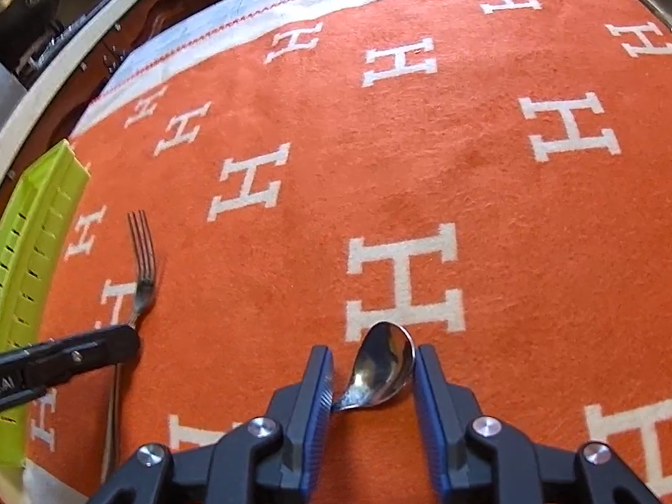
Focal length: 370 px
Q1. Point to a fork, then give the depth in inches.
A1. (143, 260), 7.7 in

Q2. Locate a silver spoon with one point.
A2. (386, 365)

